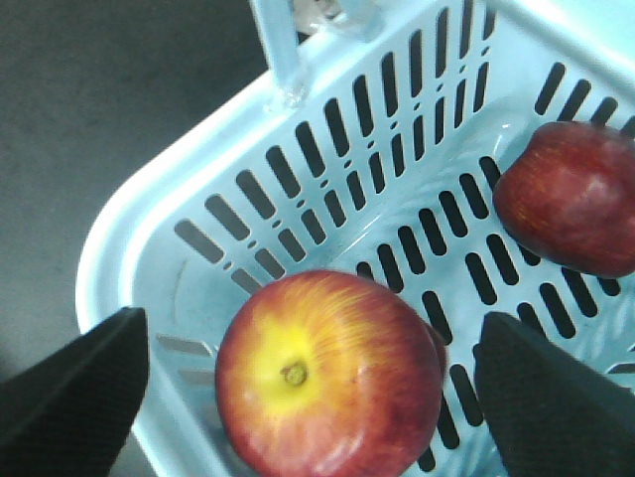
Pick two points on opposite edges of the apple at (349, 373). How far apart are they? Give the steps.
True size ~ 8.2 cm
Opposite edges: (215, 373), (444, 373)
Size in the image = 444 - 215 = 229 px
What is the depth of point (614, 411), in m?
0.076
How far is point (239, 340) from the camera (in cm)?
17.7
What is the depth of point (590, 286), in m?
0.295
